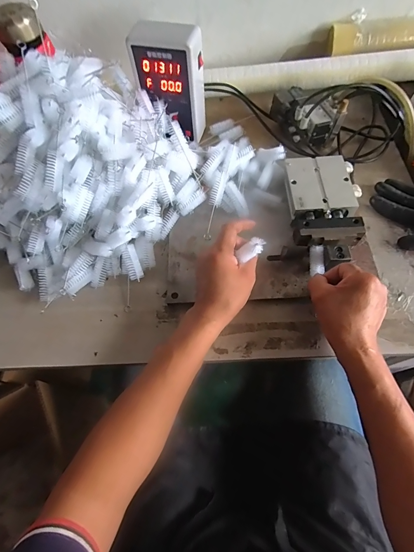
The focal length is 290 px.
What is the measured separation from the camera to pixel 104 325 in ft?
1.411

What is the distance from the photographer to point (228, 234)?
1.230 ft

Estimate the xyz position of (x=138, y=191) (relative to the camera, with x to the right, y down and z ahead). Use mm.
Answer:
(-95, -117, 403)

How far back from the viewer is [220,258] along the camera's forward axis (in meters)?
0.362

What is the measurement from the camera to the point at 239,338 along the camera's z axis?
1.355 feet

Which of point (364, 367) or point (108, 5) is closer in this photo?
point (364, 367)

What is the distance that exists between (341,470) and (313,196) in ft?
1.367

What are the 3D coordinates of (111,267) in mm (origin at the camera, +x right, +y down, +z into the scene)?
(-149, -12, 452)

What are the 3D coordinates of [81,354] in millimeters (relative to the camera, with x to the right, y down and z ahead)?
(-177, 111, 412)

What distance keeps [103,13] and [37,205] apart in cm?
45.3

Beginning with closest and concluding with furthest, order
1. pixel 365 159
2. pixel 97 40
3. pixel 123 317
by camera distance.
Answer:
pixel 123 317
pixel 365 159
pixel 97 40

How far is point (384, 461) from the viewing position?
1.003 ft

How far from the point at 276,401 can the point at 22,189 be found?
518mm

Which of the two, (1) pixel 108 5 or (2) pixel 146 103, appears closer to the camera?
(2) pixel 146 103

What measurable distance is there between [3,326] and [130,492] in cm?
30.3

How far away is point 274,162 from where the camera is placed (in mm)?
519

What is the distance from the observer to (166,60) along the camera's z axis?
18.19 inches

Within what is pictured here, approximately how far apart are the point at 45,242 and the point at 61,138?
0.152 metres

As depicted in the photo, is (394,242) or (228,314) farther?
(394,242)

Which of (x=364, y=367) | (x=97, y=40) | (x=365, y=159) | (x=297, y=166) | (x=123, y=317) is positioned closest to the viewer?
(x=364, y=367)

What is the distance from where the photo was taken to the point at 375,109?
1.913 feet

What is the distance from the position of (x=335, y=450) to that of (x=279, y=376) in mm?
138

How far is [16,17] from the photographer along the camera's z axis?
45.1cm
